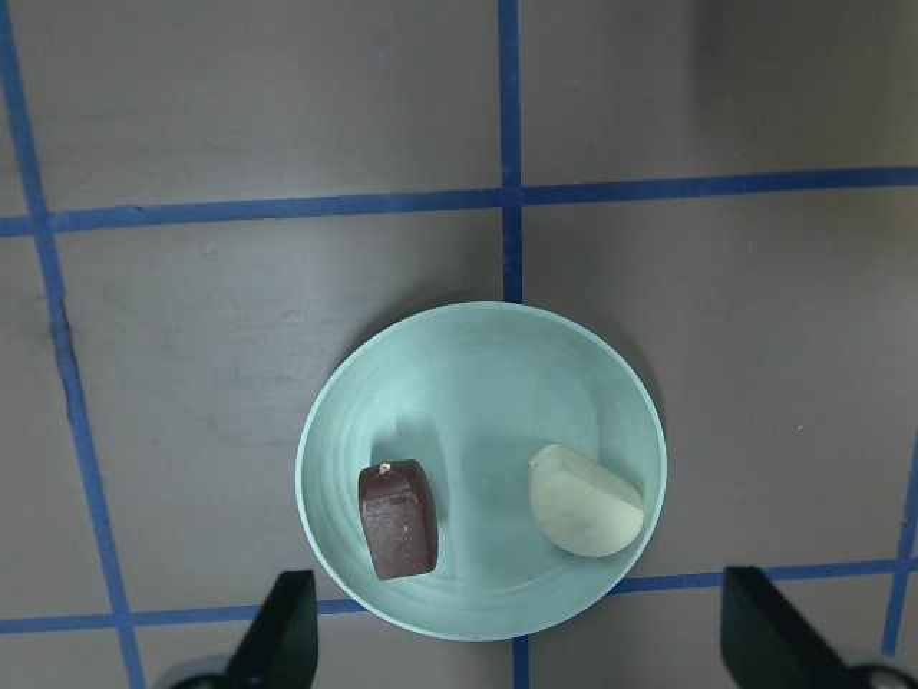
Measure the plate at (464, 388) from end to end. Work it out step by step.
Real span ≈ 19.6 cm
Endpoints: (296, 471), (664, 471)
Span in pixels = 664 - 296 = 368 px
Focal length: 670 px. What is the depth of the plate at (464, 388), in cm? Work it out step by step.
Depth = focal length · real span / span in pixels = 670 · 19.6 / 368 = 35.7 cm
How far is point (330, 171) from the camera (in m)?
0.334
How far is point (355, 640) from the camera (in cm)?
41.1
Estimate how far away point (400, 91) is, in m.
0.325
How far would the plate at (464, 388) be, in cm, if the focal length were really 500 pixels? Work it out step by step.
Depth = focal length · real span / span in pixels = 500 · 19.6 / 368 = 26.6 cm
